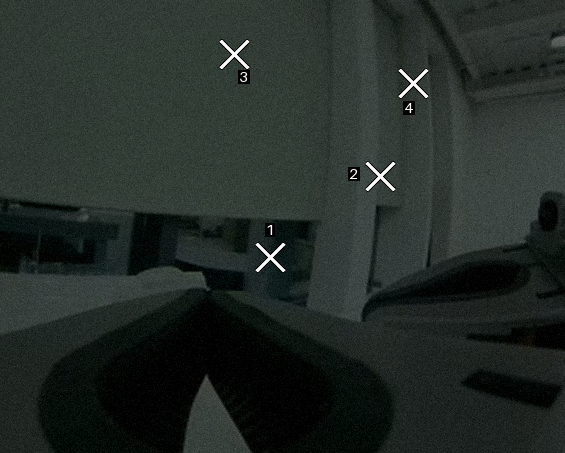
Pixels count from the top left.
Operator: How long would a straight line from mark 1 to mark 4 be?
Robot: The distance is about 1.67m.
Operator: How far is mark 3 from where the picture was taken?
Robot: About 0.92m from the camera.
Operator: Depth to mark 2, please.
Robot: 1.88m from the camera.
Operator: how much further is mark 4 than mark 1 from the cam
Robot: My estimate is 0.43m.
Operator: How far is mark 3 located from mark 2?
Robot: It's about 1.28m.
